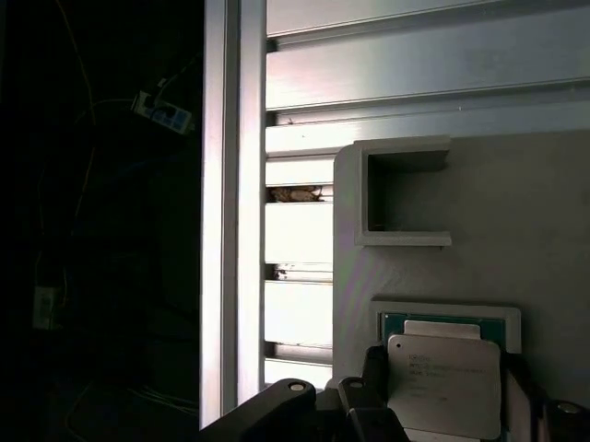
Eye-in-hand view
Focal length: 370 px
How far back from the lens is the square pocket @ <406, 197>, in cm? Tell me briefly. That's 15.2 centimeters.
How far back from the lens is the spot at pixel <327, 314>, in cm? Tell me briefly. That's 17.0 centimeters.
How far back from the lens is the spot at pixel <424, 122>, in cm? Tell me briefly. That's 15.4 centimeters.
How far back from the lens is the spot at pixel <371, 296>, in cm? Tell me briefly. That's 15.7 centimeters.
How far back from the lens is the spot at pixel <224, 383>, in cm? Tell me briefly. That's 18.7 centimeters.
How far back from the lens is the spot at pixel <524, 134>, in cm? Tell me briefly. That's 13.7 centimeters.
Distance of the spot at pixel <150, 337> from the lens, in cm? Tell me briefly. Around 116.8 centimeters.
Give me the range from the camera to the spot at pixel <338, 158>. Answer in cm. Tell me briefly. Estimated at 16.3 centimeters.
